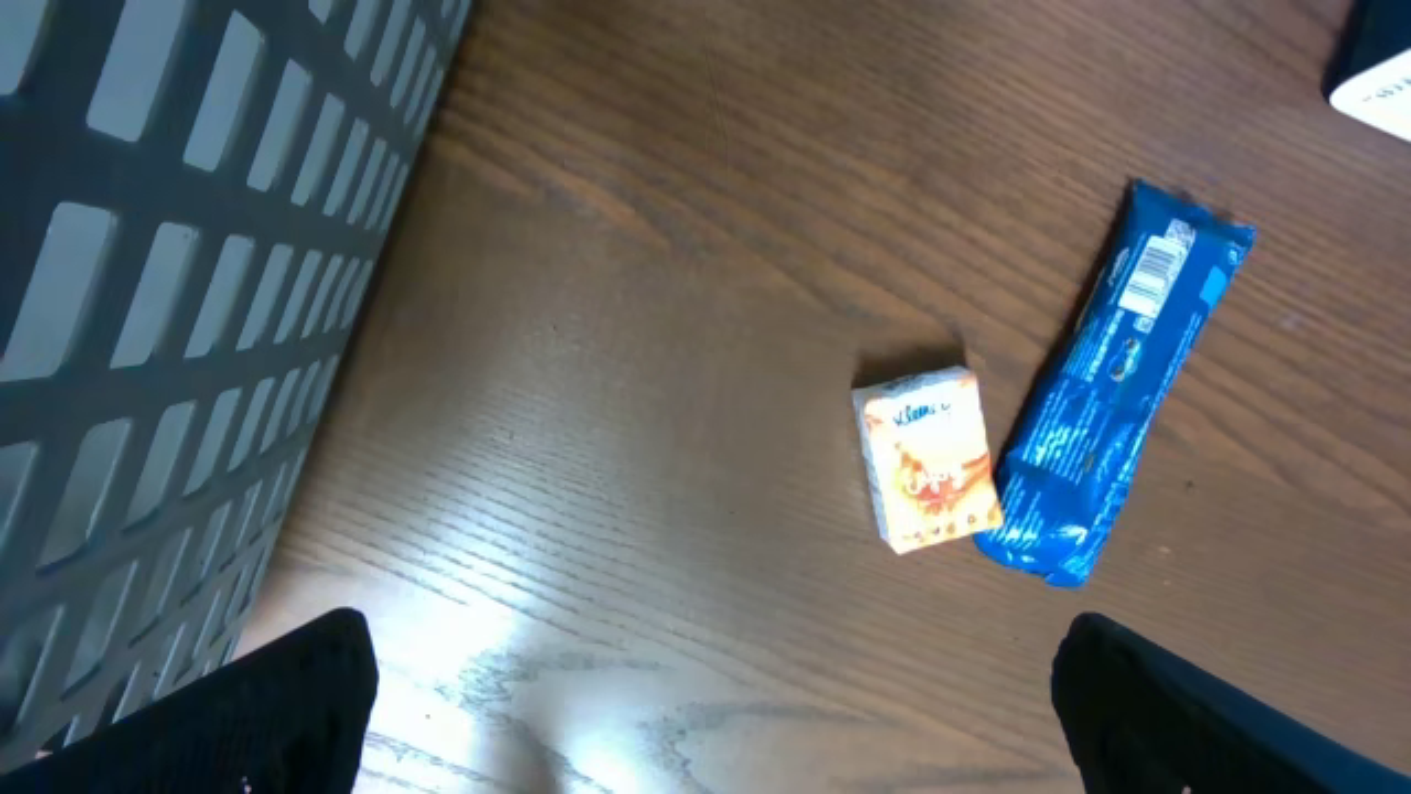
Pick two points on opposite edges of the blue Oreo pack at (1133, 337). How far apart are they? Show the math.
Actual size ≈ 18.5 cm
Edges: (1021, 568), (1197, 207)
Size in the image = sqrt((1197 - 1021)^2 + (568 - 207)^2) = 402 px
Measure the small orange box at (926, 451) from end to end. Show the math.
Actual size ≈ 7.4 cm
Edges: (912, 378), (943, 538)
Size in the image = sqrt((943 - 912)^2 + (538 - 378)^2) = 163 px
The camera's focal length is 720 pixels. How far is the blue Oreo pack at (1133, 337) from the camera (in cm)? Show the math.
Depth = focal length * actual size / size in the image = 720 * 18.5 / 402 = 33.1 cm
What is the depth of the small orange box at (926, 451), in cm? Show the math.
Depth = focal length * actual size / size in the image = 720 * 7.4 / 163 = 32.7 cm
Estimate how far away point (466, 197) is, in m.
0.307
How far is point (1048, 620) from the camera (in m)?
0.364
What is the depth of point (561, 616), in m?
0.331
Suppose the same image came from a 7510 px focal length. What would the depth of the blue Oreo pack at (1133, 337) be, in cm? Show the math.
Depth = focal length * actual size / size in the image = 7510 * 18.5 / 402 = 345.6 cm
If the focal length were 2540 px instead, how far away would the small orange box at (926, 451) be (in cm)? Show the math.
Depth = focal length * actual size / size in the image = 2540 * 7.4 / 163 = 115.3 cm
